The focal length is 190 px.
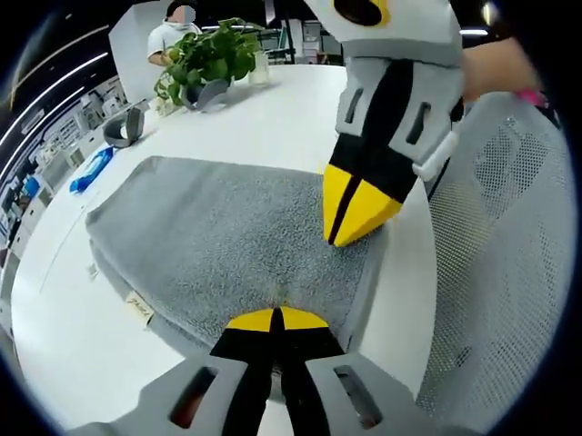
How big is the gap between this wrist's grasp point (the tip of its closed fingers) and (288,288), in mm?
13

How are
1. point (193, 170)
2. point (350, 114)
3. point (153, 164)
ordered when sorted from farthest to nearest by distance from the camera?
point (153, 164)
point (193, 170)
point (350, 114)

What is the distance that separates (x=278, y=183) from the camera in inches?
7.78

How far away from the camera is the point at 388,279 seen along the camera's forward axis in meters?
0.134

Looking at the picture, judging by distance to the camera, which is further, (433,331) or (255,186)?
(255,186)

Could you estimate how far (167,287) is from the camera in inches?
5.25

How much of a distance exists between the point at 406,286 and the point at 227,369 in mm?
141

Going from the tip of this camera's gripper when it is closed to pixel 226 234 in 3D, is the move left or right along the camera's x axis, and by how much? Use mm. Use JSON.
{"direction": "left", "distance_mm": 48}

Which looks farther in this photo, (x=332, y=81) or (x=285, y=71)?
(x=285, y=71)

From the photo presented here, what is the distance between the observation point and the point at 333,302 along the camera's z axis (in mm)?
128

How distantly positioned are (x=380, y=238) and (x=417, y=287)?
0.187 feet

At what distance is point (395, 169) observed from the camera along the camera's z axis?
8.6cm

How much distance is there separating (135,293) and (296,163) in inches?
9.24

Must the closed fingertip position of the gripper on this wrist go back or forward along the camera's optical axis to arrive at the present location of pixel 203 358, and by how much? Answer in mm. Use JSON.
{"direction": "back", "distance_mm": 72}

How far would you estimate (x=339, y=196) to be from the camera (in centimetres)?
11.7

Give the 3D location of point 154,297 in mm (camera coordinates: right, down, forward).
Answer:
(-112, 66, 128)

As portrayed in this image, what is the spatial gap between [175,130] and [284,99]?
0.948ft

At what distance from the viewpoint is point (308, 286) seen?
136 mm

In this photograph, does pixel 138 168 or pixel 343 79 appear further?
pixel 343 79

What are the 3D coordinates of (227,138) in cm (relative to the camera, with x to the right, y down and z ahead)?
(-9.9, -14.2, 30.2)

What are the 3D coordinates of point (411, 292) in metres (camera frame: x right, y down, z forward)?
(0.102, 0.058, 0.123)

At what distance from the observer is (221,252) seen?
154 millimetres

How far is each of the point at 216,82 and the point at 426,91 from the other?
1.621 feet

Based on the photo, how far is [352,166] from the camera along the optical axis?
0.109 m

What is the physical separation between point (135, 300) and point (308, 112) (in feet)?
1.394

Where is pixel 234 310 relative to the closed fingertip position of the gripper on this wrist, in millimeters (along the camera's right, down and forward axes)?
(-34, 14, 1)

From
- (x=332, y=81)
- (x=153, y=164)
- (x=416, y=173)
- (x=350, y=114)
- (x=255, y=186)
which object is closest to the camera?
(x=416, y=173)
